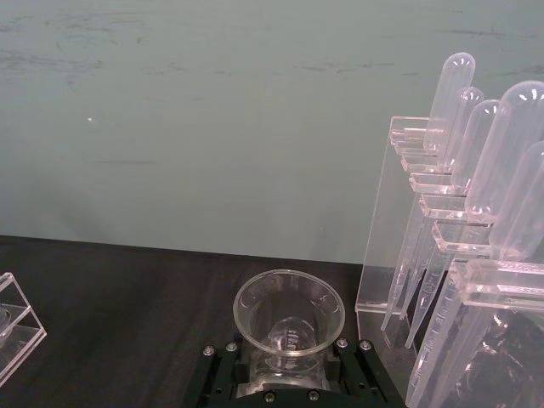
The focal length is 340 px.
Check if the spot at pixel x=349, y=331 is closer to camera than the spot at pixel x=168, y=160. Yes
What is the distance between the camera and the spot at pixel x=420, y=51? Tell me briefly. About 0.489 meters from the camera.
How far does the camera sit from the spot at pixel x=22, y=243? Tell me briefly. Maybe 0.410 meters.
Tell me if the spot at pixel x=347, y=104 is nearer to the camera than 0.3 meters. No
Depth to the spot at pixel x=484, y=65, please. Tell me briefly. Around 0.490 meters.
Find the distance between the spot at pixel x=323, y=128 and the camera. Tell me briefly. The camera is 0.575 meters from the spot at pixel x=323, y=128.
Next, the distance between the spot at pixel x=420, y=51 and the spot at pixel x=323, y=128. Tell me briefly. About 0.183 meters, straight-line.
